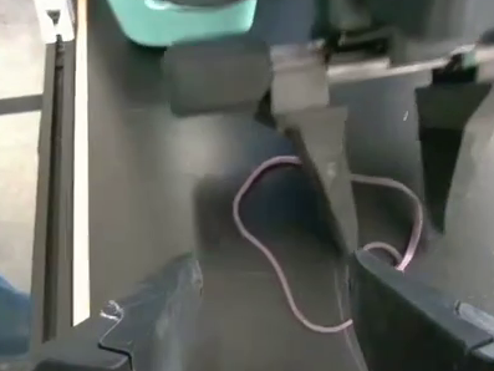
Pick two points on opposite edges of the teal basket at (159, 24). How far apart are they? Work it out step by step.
Actual size ≈ 8.4 cm
Edges: (114, 11), (250, 25)
Apparent size = √((250 - 114)² + (25 - 11)²) = 137 px
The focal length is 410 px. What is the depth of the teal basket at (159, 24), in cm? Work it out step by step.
Depth = focal length · actual size / apparent size = 410 · 8.4 / 137 = 25.1 cm
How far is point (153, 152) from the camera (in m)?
0.230
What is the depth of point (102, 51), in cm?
26.9
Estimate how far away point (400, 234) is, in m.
0.206
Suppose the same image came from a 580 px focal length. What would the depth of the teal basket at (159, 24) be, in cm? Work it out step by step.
Depth = focal length · actual size / apparent size = 580 · 8.4 / 137 = 35.6 cm
